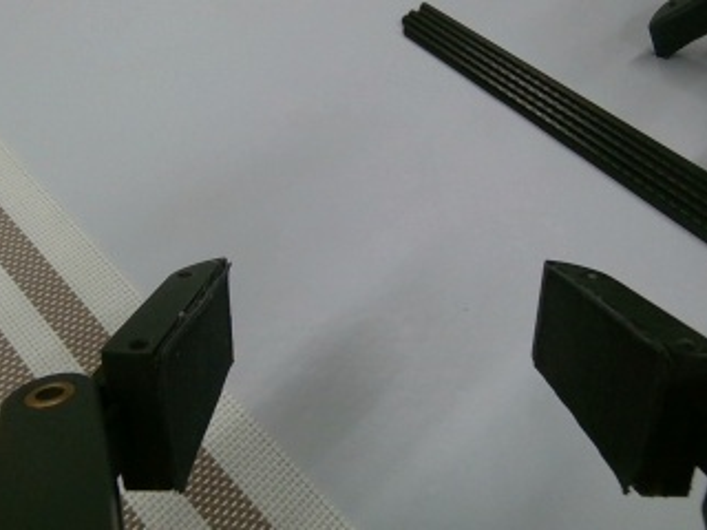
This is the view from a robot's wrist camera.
Prompt: Tell me the distance from the viewpoint to the spot at pixel column 188, row 294.
Response: 83 millimetres.

Prompt: Check which of the spot at pixel column 615, row 363 and the spot at pixel column 96, row 210 is farther from the camera.
Response: The spot at pixel column 96, row 210.

Prompt: quick q: the spot at pixel column 429, row 96 under 82 millimetres from the cam? (Y/N)
Response: N.

Prompt: distance camera the spot at pixel column 129, row 175
Response: 172 millimetres.

Prompt: Estimate depth: the spot at pixel column 266, row 120.
Response: 190 millimetres.

